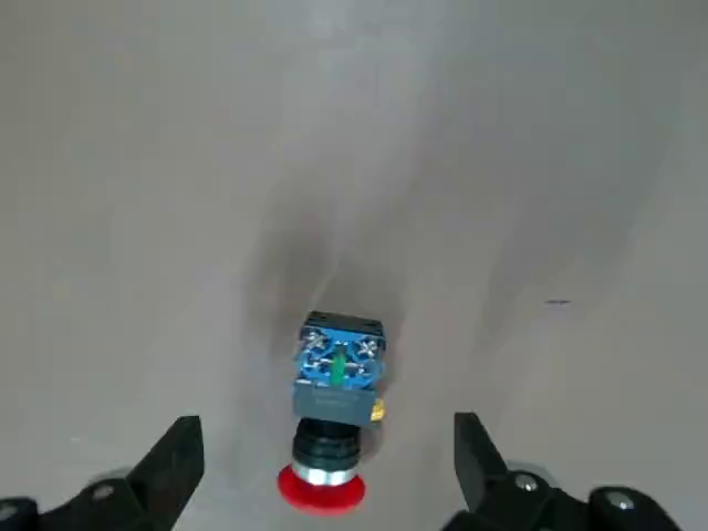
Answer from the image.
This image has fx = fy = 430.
Is the emergency stop button near x=330, y=415 inside 0.04 m of the manipulator's finger tips?
A) Yes
B) No
Answer: A) Yes
